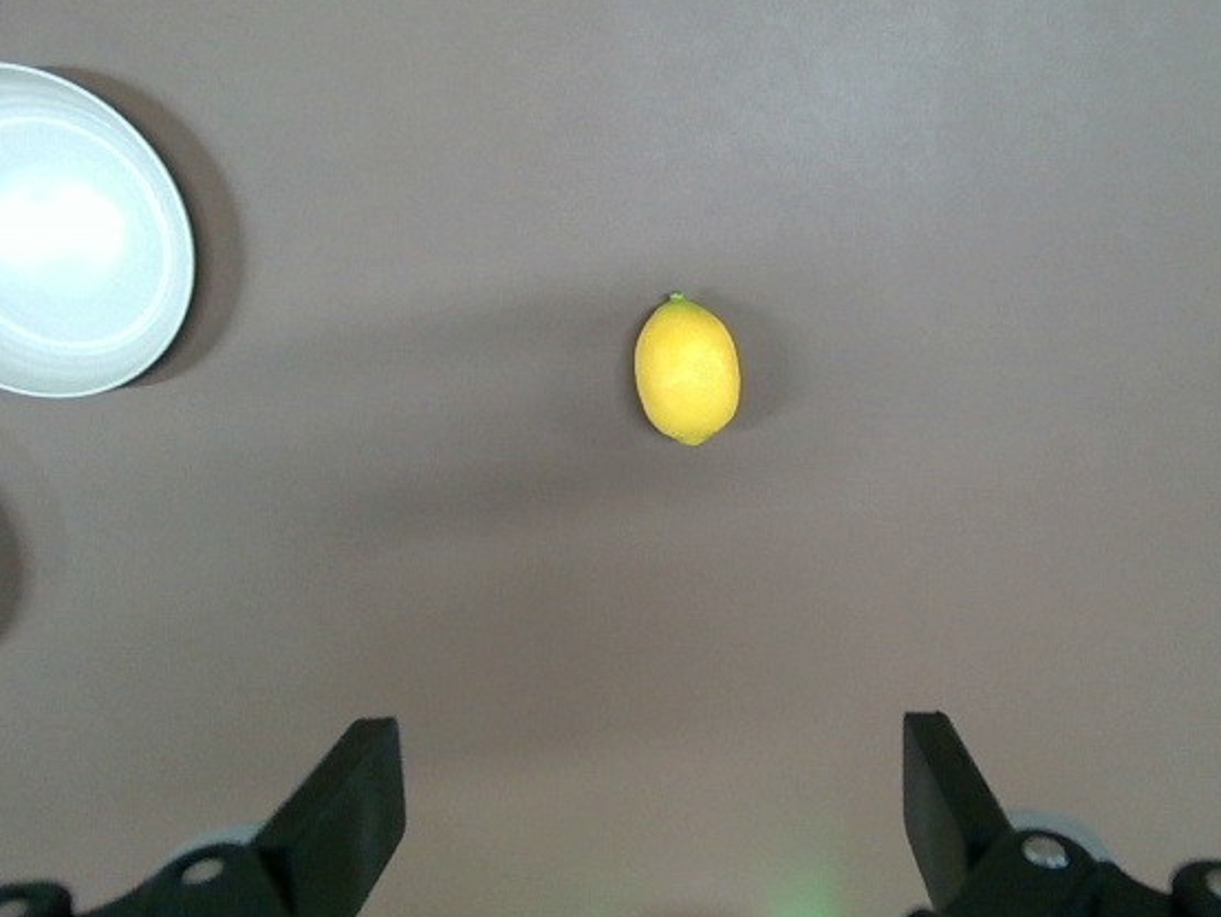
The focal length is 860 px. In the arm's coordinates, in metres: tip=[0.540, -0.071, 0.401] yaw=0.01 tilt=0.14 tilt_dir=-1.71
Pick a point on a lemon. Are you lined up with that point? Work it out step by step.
Lemon: at (688, 362)
Going straight down, the gripper lands at: (697, 368)
Offset right in the picture ≈ -0.005 m
Offset up in the picture ≈ 0.003 m
Picture right, in the arm's axes = (cos(yaw), sin(yaw)) = (cos(0.01), sin(0.01)) = (1.000, 0.010)
Picture up, in the arm's axes = (-sin(yaw), cos(yaw)) = (-0.010, 1.000)
Move = offset right · picture right + offset up · picture up = -0.005 · (1.000, 0.010) + 0.003 · (-0.010, 1.000) = (-0.005, 0.003) m
New position = tip + move = (0.540, -0.071) + (-0.005, 0.003) = (0.535, -0.068) m
Length of the move = √((-0.005)² + 0.003²) = 0.006 m
Lined up (within 0.02 m)? 0.006 < 0.02, so yes
